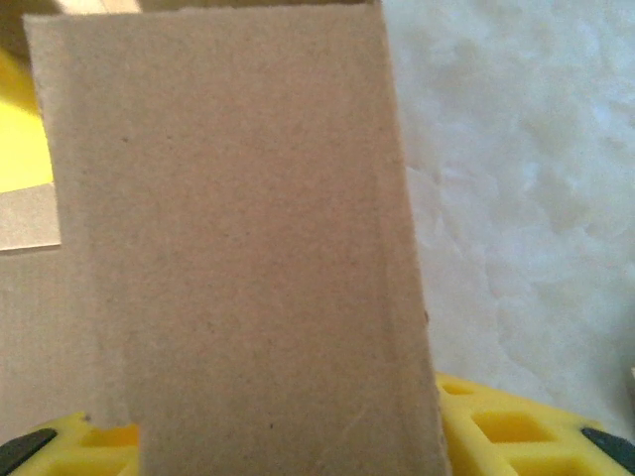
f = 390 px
the cardboard at (236, 222) in-plane TCP correction (cm; positive means left and up): (1.1, 5.3)
